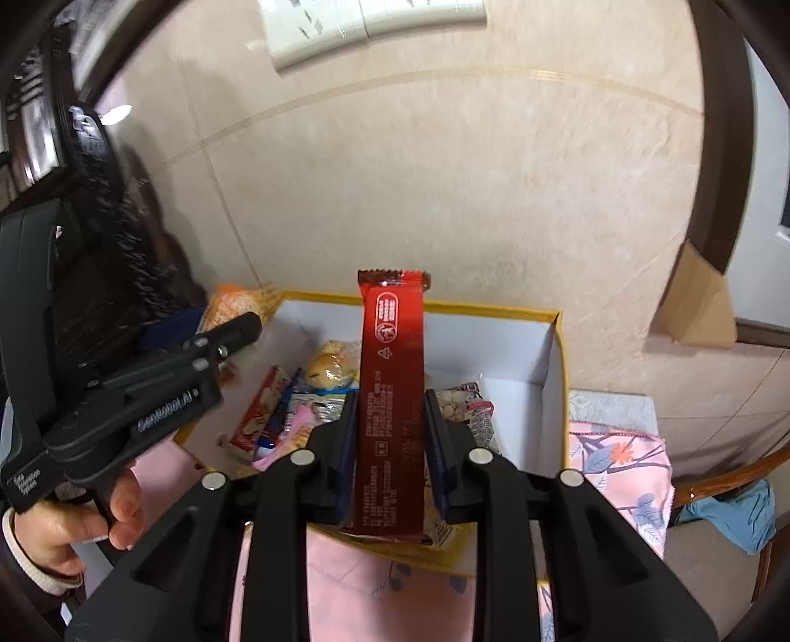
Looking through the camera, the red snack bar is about twelve centimetres away.
